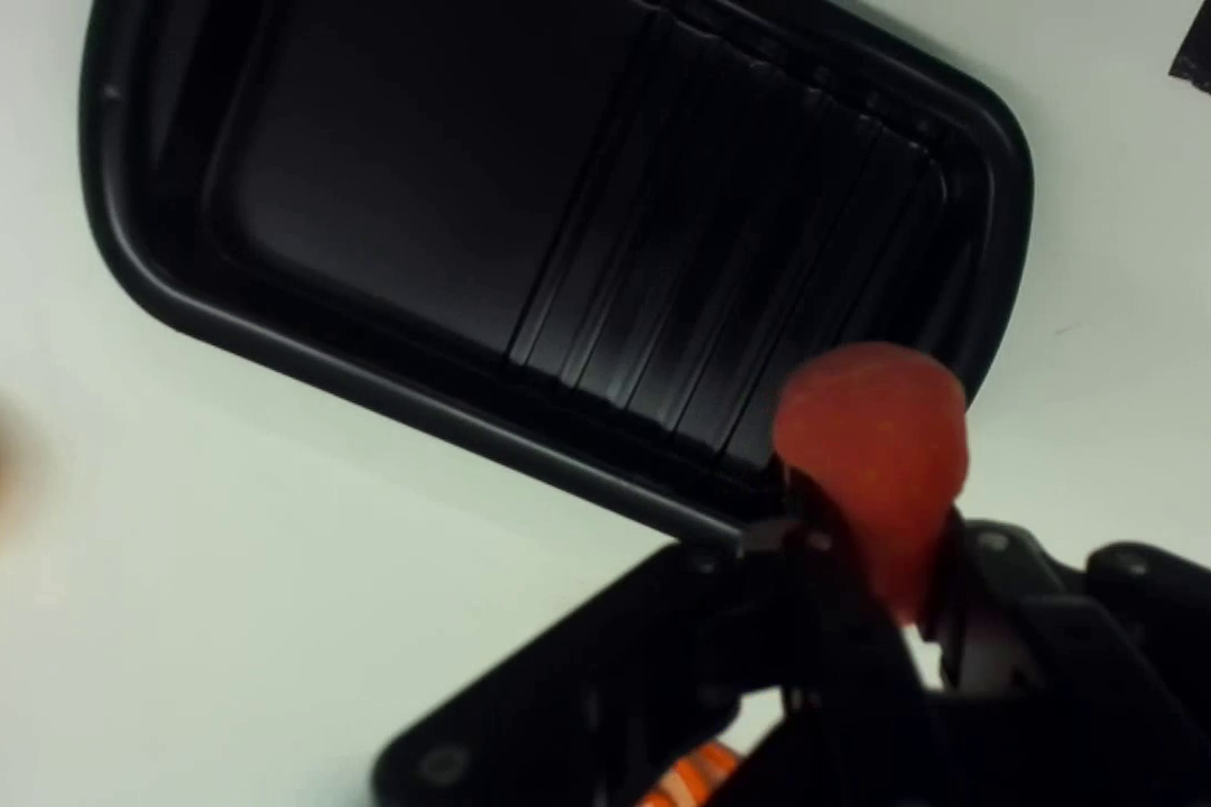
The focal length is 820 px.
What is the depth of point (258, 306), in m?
0.232
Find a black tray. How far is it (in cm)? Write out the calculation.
Location: (529, 214)
Edge pixels: (112, 269), (1019, 269)
Size in pixels = 1019 - 112 = 907 px
True size ~ 25.0 cm
Distance = focal length * true size / size in pixels = 820 * 25.0 / 907 = 22.6 cm
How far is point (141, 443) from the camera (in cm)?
26.3
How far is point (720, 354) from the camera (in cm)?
26.2
